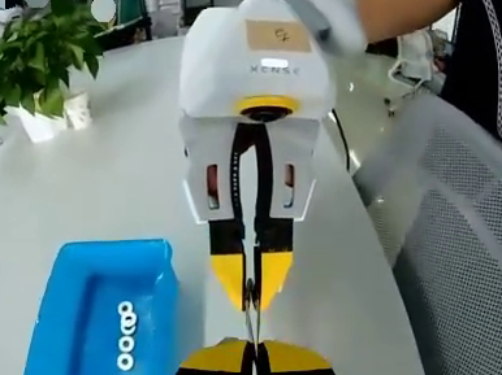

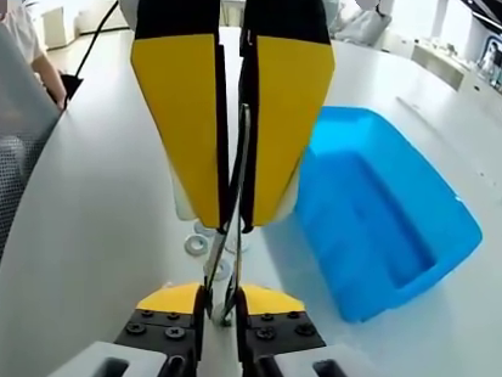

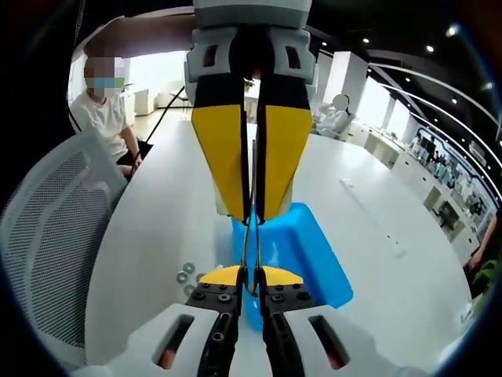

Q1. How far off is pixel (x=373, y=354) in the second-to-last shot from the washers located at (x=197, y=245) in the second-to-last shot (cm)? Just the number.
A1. 13.5

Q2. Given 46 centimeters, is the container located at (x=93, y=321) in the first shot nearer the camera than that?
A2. yes

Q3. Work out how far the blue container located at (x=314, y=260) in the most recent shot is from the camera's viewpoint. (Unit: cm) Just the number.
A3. 21.6

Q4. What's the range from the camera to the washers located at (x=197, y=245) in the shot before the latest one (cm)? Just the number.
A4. 16.1

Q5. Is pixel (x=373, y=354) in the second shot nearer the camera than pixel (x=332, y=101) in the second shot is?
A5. yes

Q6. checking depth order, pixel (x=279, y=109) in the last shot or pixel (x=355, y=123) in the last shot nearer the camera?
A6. pixel (x=279, y=109) in the last shot

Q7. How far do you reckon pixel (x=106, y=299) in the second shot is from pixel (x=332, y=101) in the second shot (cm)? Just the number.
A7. 36.7

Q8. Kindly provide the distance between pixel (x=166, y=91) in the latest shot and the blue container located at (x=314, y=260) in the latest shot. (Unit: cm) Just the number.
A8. 456.7

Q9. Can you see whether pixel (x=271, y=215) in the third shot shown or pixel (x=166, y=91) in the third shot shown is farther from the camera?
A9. pixel (x=166, y=91) in the third shot shown

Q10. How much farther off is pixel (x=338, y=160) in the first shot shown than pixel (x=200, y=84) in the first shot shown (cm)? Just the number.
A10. 30.1

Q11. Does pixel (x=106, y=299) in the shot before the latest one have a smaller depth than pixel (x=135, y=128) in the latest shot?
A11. yes

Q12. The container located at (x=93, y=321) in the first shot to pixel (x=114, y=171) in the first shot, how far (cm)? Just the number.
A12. 25.0

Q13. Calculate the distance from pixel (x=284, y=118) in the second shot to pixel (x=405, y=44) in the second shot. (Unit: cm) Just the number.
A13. 335.4

